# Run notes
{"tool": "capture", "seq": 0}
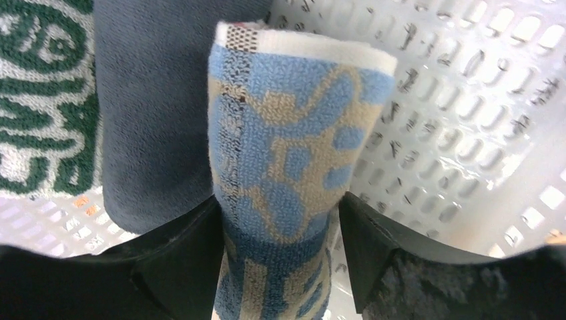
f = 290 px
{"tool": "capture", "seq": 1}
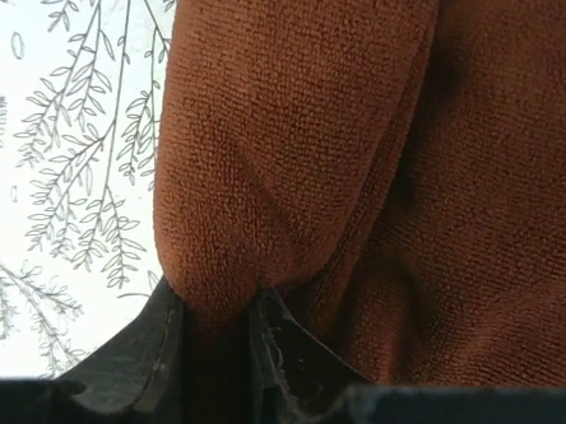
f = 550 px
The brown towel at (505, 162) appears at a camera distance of 5.2 inches.
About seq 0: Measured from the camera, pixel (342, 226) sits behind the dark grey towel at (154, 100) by 1.4 inches.
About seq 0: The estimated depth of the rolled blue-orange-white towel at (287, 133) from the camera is 3.6 inches.
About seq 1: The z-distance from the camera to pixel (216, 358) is 4.8 inches.
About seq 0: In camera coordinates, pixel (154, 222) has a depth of 5.5 inches.
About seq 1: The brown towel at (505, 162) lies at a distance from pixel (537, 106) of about 0.5 inches.
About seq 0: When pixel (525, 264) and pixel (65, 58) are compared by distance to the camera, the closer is pixel (525, 264).
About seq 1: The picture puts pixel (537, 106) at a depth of 5.1 inches.
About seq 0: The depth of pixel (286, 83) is 3.3 inches.
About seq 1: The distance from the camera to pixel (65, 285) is 7.0 inches.
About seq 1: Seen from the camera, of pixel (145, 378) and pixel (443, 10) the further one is pixel (443, 10).
